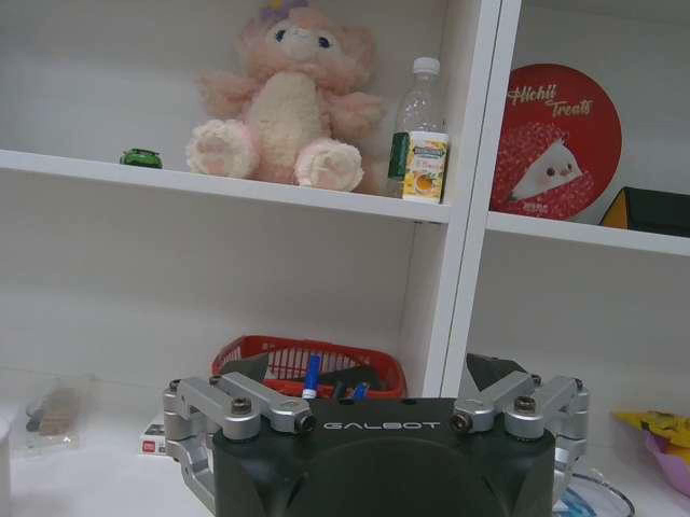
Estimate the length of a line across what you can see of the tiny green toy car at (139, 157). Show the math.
Physical size ≈ 4.4 cm
Edges: (121, 155), (161, 160)
Size in pixels = sqrt((161 - 121)^2 + (160 - 155)^2) = 40 px
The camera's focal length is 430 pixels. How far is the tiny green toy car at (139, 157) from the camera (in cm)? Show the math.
Depth = focal length * physical size / size in pixels = 430 * 4.4 / 40 = 47.3 cm
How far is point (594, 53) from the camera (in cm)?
63.8
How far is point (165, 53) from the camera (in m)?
0.651
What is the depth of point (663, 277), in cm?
67.7
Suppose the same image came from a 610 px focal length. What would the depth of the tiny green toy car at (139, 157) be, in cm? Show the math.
Depth = focal length * physical size / size in pixels = 610 * 4.4 / 40 = 67.1 cm
